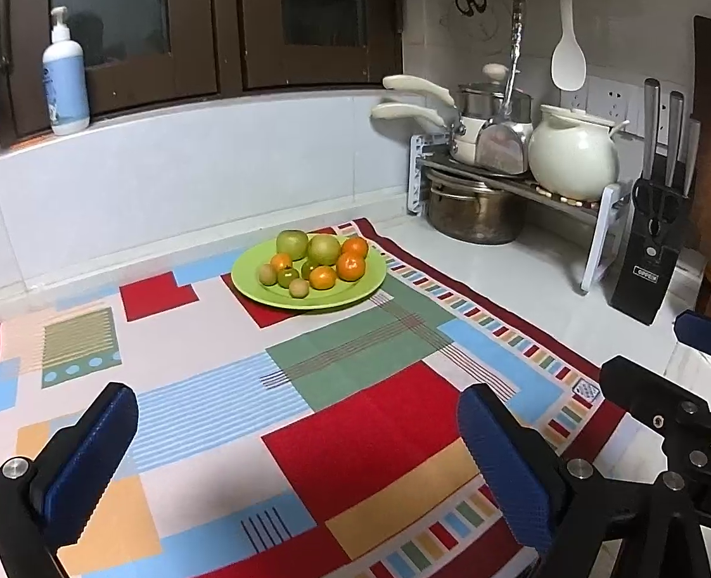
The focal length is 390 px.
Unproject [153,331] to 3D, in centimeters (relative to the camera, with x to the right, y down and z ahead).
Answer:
(-24.8, 5.5, 43.5)

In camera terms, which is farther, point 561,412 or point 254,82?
point 254,82

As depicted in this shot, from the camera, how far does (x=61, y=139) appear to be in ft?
1.240

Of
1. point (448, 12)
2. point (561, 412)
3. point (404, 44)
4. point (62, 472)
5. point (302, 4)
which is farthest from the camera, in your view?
point (404, 44)

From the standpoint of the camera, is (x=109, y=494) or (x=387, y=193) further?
(x=387, y=193)

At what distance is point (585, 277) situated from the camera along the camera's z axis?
0.511 metres

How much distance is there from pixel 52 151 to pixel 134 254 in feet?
0.657

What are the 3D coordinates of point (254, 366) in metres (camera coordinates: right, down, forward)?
(-0.105, 0.083, 0.397)

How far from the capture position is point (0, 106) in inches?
13.17

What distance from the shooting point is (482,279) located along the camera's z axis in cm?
57.1

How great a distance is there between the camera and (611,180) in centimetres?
47.5

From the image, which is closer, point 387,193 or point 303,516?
point 303,516

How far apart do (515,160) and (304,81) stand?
0.390 meters

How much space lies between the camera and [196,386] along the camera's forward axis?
364 millimetres

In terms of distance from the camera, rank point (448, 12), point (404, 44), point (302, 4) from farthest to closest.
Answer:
point (404, 44) > point (448, 12) > point (302, 4)

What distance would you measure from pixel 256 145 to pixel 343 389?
398 mm

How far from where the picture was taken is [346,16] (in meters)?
0.616

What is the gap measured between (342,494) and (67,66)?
1.898 ft

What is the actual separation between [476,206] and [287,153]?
335 mm

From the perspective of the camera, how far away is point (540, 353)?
1.383ft

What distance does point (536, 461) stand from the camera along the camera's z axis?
0.076 m

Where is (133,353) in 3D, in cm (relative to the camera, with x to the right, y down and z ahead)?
(-25.6, 7.9, 39.7)

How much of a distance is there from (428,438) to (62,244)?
1.735ft
